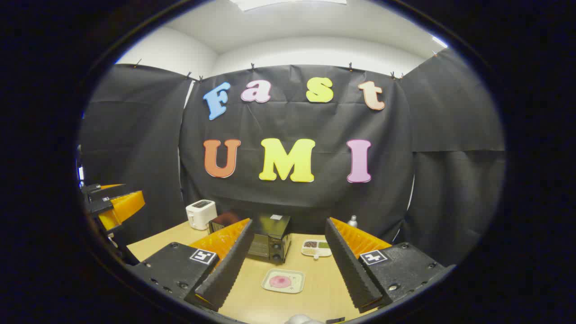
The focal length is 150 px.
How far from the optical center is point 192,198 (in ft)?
3.333

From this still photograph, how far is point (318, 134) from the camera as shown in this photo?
0.922 metres

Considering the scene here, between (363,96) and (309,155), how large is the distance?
0.686m

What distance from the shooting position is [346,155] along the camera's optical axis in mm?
878

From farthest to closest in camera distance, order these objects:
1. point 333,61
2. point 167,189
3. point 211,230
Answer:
point 333,61 > point 167,189 > point 211,230

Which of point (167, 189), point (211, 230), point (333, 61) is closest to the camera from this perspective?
point (211, 230)

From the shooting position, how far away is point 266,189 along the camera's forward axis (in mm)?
953

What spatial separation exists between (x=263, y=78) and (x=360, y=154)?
1019 mm

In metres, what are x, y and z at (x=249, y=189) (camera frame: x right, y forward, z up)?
(-0.282, 0.971, -0.192)

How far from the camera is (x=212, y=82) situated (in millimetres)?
1001

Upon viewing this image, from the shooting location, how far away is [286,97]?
0.959m

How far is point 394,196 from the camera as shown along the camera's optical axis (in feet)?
2.627

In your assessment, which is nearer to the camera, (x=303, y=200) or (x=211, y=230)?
(x=211, y=230)

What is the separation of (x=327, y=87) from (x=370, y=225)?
3.922 ft

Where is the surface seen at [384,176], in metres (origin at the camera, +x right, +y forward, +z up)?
(0.647, 0.824, -0.086)

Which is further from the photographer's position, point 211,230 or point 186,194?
point 186,194

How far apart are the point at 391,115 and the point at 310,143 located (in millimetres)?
699

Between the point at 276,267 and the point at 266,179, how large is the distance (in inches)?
24.96

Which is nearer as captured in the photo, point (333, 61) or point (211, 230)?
point (211, 230)

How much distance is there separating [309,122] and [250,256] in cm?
96.6

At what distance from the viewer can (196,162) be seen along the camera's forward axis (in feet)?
3.194

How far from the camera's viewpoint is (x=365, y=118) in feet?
2.861

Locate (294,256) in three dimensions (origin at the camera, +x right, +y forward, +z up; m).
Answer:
(0.025, 0.562, -0.496)
